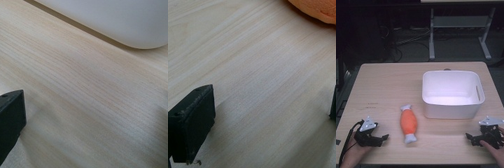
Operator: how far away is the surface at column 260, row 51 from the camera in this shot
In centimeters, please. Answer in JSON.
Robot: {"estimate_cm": 13.2}
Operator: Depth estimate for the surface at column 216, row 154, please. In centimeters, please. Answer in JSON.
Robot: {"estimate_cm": 9.6}
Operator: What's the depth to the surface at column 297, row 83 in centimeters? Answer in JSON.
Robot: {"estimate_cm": 11.6}
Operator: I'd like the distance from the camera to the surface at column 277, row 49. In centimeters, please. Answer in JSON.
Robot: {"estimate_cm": 13.3}
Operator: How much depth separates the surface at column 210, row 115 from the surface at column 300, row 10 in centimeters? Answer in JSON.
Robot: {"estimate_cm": 6.7}
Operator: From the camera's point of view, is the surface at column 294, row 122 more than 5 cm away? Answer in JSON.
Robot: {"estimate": true}
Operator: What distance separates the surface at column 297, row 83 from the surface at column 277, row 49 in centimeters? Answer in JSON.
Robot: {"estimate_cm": 3.7}
